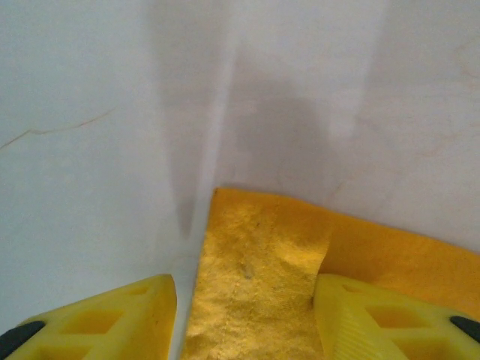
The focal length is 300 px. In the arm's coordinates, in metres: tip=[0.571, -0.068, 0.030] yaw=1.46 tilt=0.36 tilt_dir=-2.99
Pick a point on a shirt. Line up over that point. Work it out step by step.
Shirt: pixel (254, 255)
Spot straight below the gripper: (245, 287)
Gap right in the image ~ 0.003 m
Gap up in the image ~ 0.011 m
Image right, in the arm's axes = (cos(yaw), sin(yaw)) = (cos(1.46), sin(1.46)) = (0.111, 0.994)
Image up, in the arm's axes = (-sin(yaw), cos(yaw)) = (-0.994, 0.111)
Move = gap right * image right + gap up * image up = 0.003 * (0.111, 0.994) + 0.011 * (-0.994, 0.111) = (-0.011, 0.004) m
Target = tip + move = (0.571, -0.068) + (-0.011, 0.004) = (0.560, -0.064) m
Distance to move = sqrt((-0.011)**2 + 0.004**2) = 0.012 m
Lined up already (within 0.02 m)? 0.012 < 0.02, so yes
